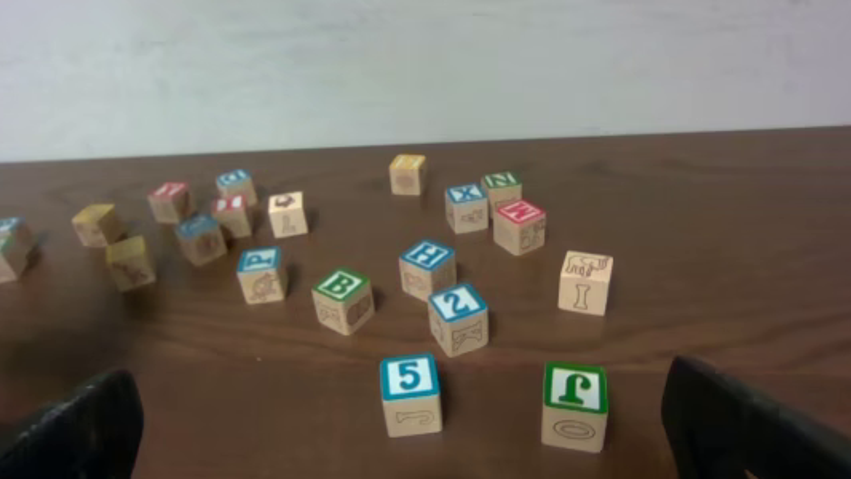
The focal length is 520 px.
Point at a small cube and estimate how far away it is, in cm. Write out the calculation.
Pixel: (585, 273)
Edge pixels: (580, 312), (589, 254)
Span in pixels = √((589 - 580)² + (312 - 254)²) = 59 px
Real span ≈ 3.9 cm
Depth = focal length · real span / span in pixels = 520 · 3.9 / 59 = 34.4 cm
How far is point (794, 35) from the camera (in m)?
0.508
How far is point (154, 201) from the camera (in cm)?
50.6
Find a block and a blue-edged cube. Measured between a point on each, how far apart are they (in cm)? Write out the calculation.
Block: pixel (575, 393), depth ≈ 25.5 cm
Blue-edged cube: pixel (430, 259), depth ≈ 36.2 cm
Difference across the image ≈ 8.7 cm
Depth difference = 36.2 - 25.5 = 10.7 cm
Total distance = √(difference across the image² + depth difference²) = √(8.7² + 10.7²) = 13.8 cm
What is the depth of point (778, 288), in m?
0.344
